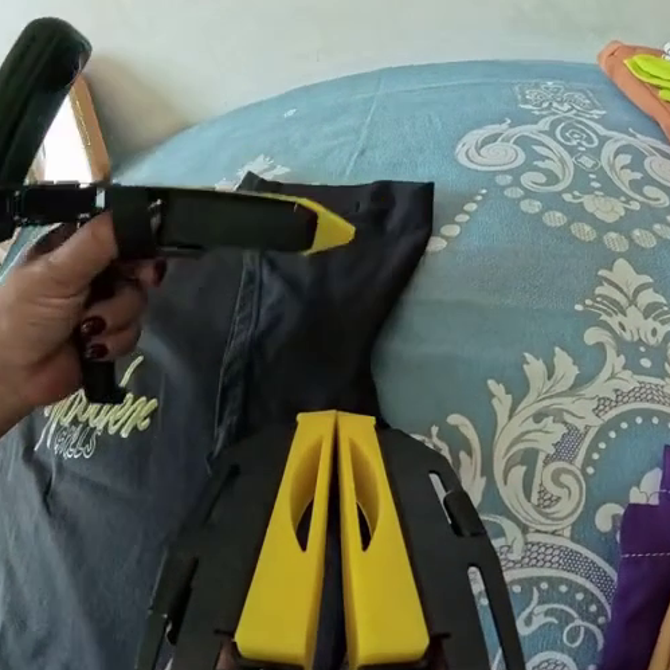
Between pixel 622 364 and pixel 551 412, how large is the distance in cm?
5.2

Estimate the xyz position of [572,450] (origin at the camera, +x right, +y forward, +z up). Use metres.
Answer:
(0.114, 0.152, -0.049)

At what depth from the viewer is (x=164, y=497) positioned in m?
0.211

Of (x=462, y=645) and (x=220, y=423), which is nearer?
(x=462, y=645)

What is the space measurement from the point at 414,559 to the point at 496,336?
165 millimetres

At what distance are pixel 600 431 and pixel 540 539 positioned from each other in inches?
2.42

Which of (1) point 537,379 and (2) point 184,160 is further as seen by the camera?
(2) point 184,160

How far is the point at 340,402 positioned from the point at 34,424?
0.365m

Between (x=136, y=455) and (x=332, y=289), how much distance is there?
18.5cm

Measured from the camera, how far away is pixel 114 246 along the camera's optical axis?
15.1 centimetres

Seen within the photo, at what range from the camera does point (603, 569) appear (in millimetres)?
114

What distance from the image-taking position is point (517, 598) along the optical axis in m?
0.121

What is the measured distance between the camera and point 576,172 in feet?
0.907

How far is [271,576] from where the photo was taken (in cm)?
6.1

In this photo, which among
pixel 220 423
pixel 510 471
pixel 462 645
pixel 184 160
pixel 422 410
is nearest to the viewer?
pixel 462 645

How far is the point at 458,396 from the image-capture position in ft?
0.624

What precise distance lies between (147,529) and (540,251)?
31.7 cm

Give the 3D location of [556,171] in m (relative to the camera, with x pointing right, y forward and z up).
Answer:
(0.185, 0.284, 0.149)

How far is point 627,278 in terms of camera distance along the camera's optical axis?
0.200 meters

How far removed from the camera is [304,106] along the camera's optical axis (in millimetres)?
554

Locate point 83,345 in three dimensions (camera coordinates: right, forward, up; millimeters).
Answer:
(-129, 171, 1)

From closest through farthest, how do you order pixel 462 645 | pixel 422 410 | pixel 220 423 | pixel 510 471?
pixel 462 645, pixel 510 471, pixel 422 410, pixel 220 423

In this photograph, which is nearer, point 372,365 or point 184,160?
point 372,365
